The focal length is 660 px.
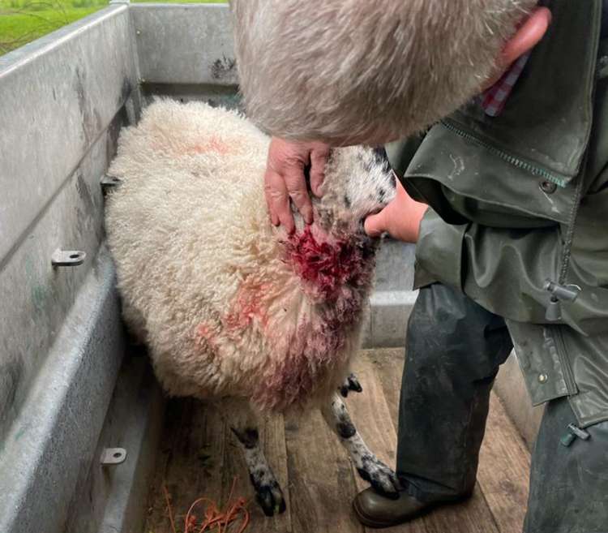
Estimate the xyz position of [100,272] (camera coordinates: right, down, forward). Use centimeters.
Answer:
(-50, 2, 163)

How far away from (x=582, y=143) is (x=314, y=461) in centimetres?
136

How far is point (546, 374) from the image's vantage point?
3.57 feet

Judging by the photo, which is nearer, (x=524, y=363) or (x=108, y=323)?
(x=524, y=363)

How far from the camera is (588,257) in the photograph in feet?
3.24

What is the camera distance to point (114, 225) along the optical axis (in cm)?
172

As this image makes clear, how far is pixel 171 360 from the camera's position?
162cm

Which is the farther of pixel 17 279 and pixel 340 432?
pixel 340 432

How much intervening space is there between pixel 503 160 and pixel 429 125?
264 millimetres

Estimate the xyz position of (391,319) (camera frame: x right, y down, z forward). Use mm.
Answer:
(320, 194, 2439)

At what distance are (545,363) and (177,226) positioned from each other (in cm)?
87

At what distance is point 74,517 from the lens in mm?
1283

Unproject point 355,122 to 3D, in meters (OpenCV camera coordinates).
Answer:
(0.05, -0.15, 0.69)

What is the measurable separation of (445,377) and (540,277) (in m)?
0.59

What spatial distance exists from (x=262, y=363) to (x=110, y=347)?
39cm

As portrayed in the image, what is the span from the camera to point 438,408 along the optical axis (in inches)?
64.4

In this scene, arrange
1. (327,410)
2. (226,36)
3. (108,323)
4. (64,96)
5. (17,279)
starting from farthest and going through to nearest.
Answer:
1. (226,36)
2. (327,410)
3. (108,323)
4. (64,96)
5. (17,279)

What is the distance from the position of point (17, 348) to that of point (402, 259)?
5.12 ft

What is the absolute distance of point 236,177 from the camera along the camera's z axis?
1.65 m

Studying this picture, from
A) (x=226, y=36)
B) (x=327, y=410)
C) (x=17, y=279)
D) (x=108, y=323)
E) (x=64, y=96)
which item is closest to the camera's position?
(x=17, y=279)

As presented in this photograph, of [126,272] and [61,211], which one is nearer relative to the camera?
[61,211]

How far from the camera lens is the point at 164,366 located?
166 centimetres

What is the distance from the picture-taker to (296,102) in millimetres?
681
